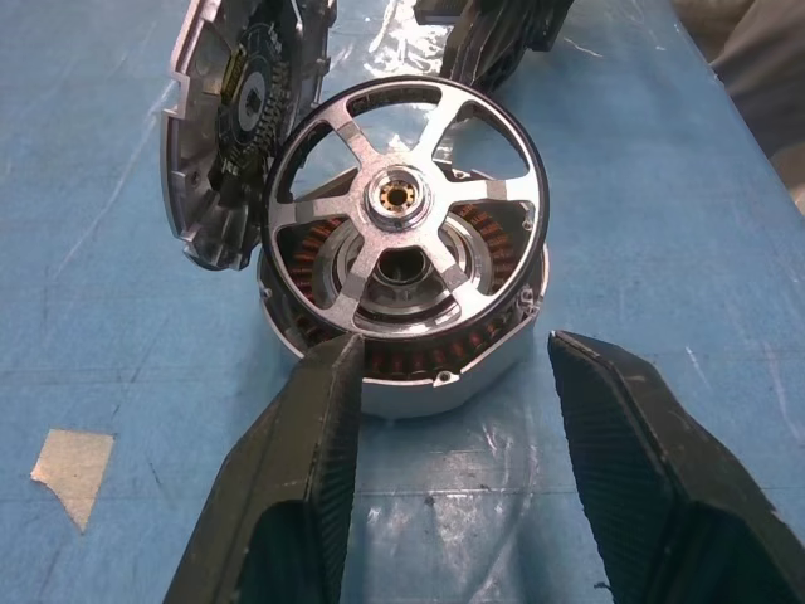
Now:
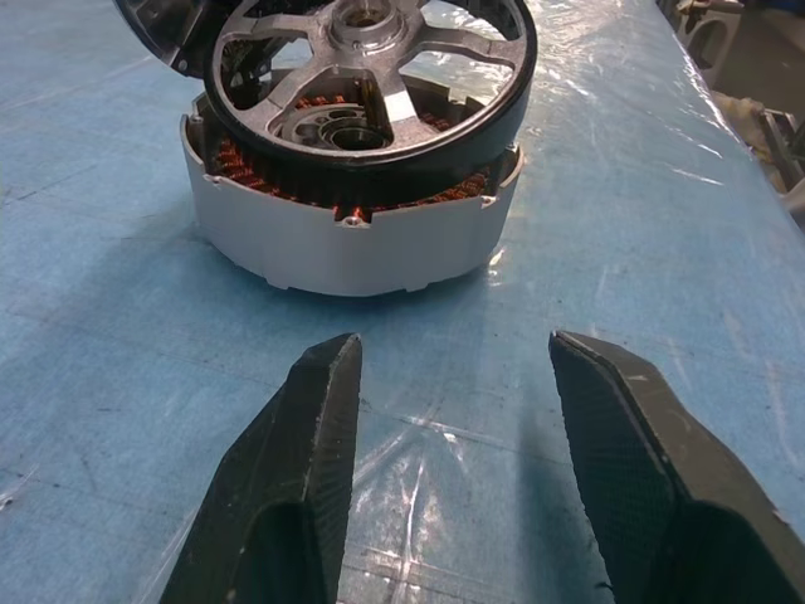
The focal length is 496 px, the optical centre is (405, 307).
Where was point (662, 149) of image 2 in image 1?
[637, 110]
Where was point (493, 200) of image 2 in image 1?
[535, 300]
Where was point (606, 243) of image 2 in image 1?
[615, 255]
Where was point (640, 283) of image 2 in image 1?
[653, 293]
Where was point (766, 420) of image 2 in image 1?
[770, 401]
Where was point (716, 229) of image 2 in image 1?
[703, 204]
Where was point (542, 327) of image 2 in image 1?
hidden
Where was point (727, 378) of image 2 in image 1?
[736, 370]
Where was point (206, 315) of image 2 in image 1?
hidden
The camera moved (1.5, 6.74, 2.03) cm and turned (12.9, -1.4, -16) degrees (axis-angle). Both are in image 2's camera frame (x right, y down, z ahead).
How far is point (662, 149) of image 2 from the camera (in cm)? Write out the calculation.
Same point in image 1: (637, 110)
Lens distortion: small
With the camera's turn undone = (637, 110) rotated by (-12.9, 1.4, 16) degrees = (670, 297)
Disparity in y = 297 - 149 = 148 px
Pixels from centre = 297 - 307 = -10 px
Depth = (focal length * move down - pixels from centre * move ahead) / disparity = (496 * 6.74 - (-10) * 2.03) / 148 = (3343.04 - (-20.3)) / 148 = 3363.34 / 148 = 22.7 cm
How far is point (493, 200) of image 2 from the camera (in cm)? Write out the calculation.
Same point in image 1: (535, 300)
Lens distortion: small
With the camera's turn undone = (535, 300) rotated by (-12.9, 1.4, 16) degrees = (533, 452)
Disparity in y = 452 - 200 = 252 px
Pixels from centre = 452 - 307 = 145 px
Depth = (focal length * move down - pixels from centre * move ahead) / disparity = (496 * 6.74 - 145 * 2.03) / 252 = (3343.04 - 294.35) / 252 = 3048.69 / 252 = 12.1 cm
